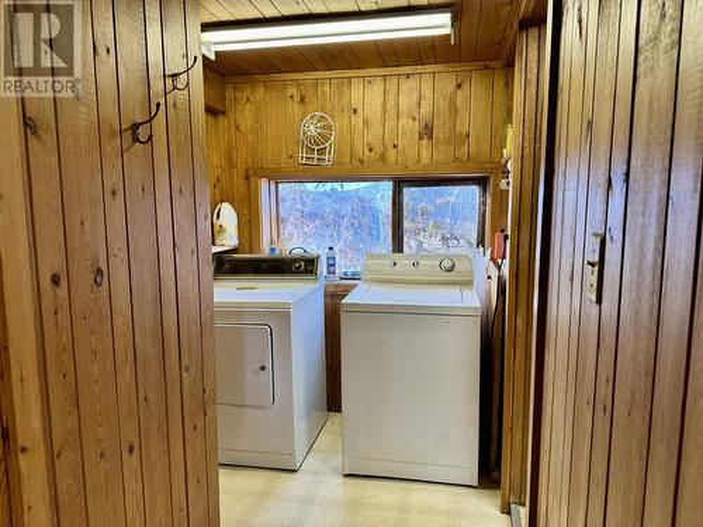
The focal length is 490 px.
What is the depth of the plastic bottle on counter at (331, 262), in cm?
335.4
